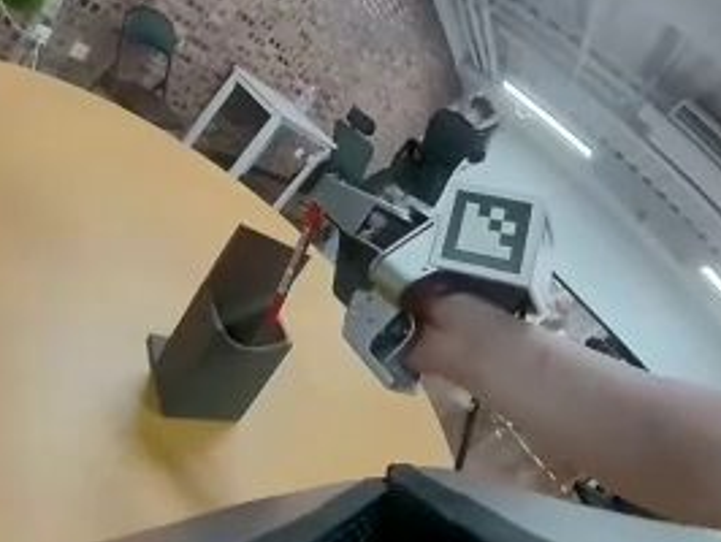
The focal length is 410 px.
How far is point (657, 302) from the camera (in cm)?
369.6
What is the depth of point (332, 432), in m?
0.436
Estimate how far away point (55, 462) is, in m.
0.203
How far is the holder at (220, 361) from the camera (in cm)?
31.6
